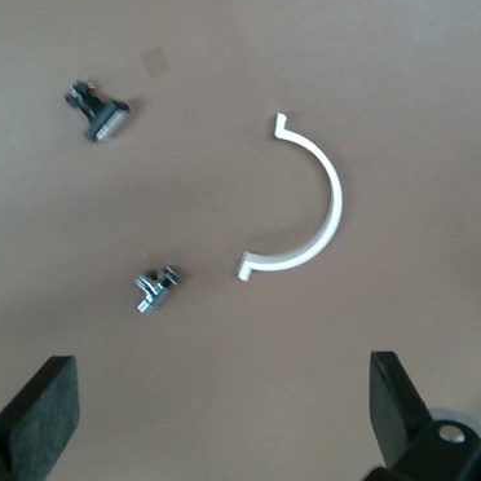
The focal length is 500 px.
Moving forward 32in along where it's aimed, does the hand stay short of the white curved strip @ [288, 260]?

No.

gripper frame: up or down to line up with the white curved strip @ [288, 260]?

Down.

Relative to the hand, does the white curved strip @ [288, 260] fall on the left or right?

right

